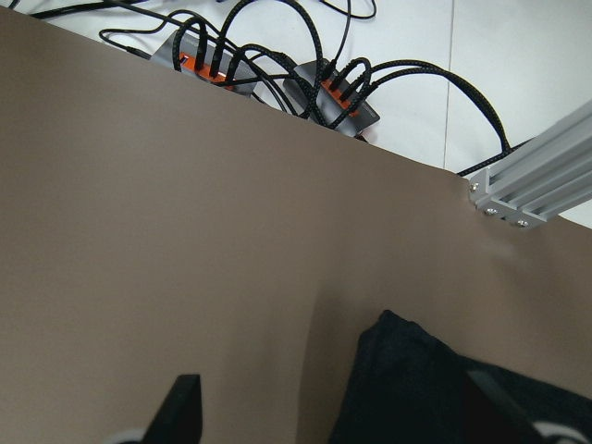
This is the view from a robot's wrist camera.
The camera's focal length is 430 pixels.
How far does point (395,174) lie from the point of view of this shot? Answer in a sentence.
The z-distance from the camera to point (395,174) is 382 mm.
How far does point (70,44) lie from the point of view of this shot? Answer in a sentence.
The z-distance from the camera to point (70,44) is 321 mm.
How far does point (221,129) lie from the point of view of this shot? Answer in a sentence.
The z-distance from the camera to point (221,129) is 339 mm.
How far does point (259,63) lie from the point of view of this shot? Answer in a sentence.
The z-distance from the camera to point (259,63) is 449 mm.
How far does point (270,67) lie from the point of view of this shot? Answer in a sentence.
The z-distance from the camera to point (270,67) is 449 mm.
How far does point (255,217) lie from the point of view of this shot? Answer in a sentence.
The z-distance from the camera to point (255,217) is 319 mm.
